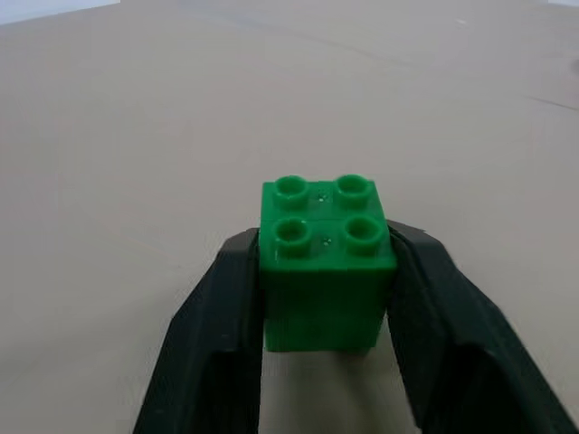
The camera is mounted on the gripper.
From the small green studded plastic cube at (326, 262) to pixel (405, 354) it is 2.5 centimetres.
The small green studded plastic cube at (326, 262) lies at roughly 7.6 centimetres from the camera.
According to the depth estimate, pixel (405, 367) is 7.5 centimetres from the camera.
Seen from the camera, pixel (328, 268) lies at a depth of 7.6 centimetres.
